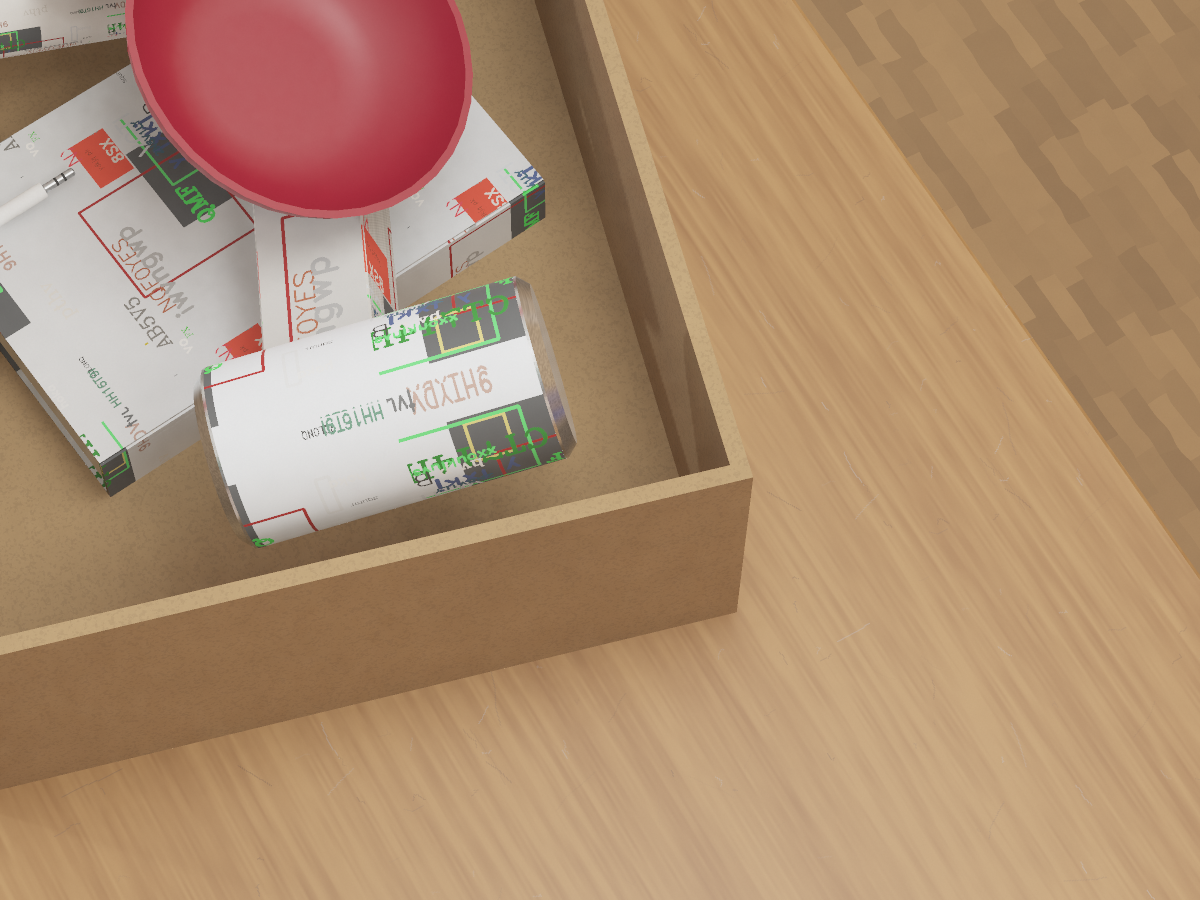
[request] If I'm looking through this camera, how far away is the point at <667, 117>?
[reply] About 1.34 m from the camera.
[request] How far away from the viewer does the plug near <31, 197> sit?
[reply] That's 1.28 m.
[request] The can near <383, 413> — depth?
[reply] Its depth is about 1.11 m.
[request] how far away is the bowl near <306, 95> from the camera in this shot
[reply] That's 1.24 m.
